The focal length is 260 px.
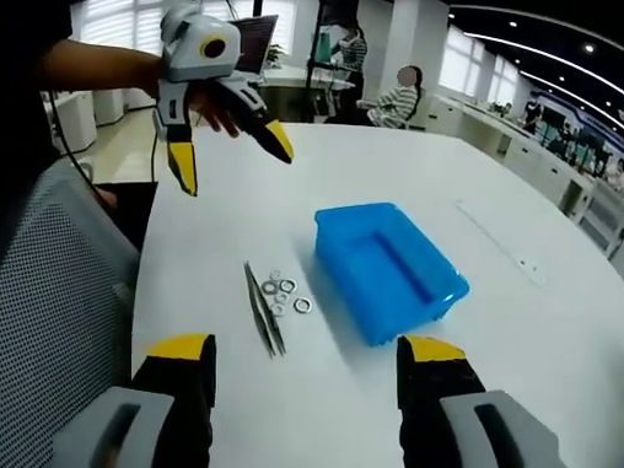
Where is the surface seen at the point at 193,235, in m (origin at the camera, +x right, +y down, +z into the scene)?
(-0.159, 0.003, 0.325)

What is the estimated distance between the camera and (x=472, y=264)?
0.350 meters

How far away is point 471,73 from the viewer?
3.873 meters

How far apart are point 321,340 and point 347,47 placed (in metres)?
2.463

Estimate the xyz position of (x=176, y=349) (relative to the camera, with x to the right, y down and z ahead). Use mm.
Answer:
(-53, 46, 85)

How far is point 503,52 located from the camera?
3.459 metres

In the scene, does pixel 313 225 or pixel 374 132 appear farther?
pixel 374 132

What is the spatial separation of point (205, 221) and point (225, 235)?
0.144ft

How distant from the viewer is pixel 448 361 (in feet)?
0.264

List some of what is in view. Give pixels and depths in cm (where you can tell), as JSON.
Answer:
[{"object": "mesh chair", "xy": [38, 327]}, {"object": "washers", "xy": [284, 286], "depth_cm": 28.2}]

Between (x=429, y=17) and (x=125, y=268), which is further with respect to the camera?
(x=429, y=17)

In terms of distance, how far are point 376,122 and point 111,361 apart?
218.5cm

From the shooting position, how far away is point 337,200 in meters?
0.437

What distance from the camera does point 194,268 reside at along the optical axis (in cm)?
28.2

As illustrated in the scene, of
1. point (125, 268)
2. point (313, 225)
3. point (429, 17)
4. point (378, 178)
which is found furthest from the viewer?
point (429, 17)

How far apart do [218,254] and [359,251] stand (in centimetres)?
18.2

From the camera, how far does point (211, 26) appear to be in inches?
6.74

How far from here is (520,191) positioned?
0.671m
